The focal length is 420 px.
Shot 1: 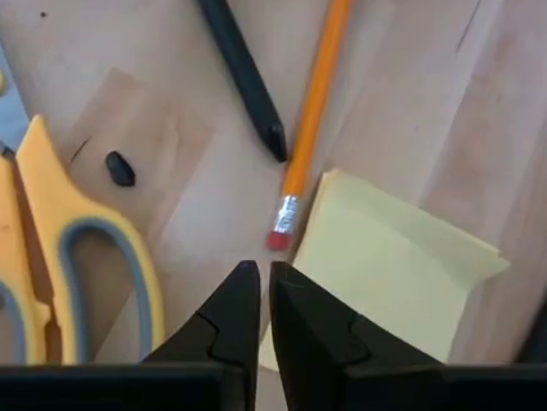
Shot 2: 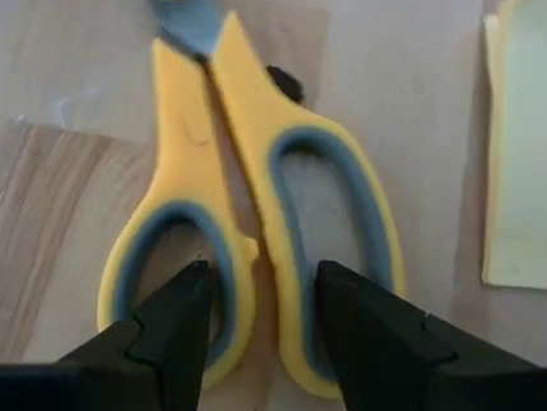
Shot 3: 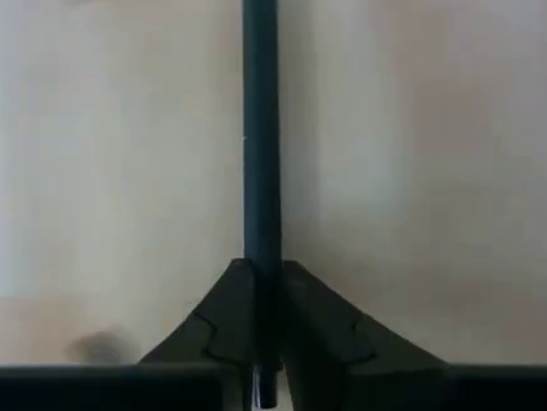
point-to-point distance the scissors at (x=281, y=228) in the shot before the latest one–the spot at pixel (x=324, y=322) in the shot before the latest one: 2.4 cm
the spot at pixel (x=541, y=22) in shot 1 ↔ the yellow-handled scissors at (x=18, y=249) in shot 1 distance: 25.9 cm
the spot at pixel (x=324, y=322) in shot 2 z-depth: 9.8 cm
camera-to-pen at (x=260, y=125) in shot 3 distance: 10.0 cm
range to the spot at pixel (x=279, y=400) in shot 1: 15.8 cm
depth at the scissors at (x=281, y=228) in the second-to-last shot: 9.5 cm
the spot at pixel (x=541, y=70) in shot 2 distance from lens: 10.2 cm
